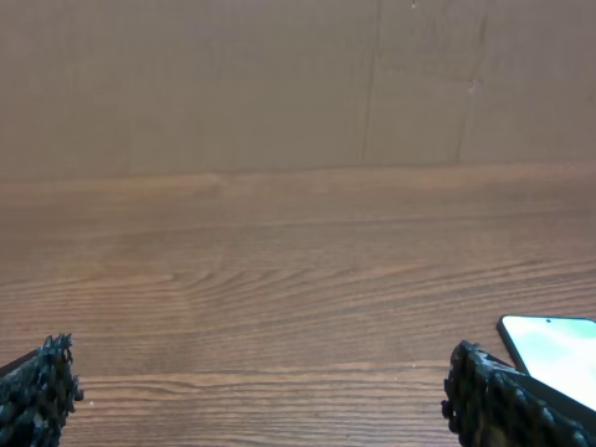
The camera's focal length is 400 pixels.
point (121,175) distance from viewpoint = 59.6cm
closer to viewer point (358,216) vs point (353,371) = Point (353,371)
point (360,97) / point (303,327) distance = 37.1cm
point (303,327) or point (360,97) nearer camera = Point (303,327)
lens-to-point (468,31) distance = 55.5cm
depth of point (509,173) = 61.6cm
point (358,216)–point (468,31) distance = 29.8cm
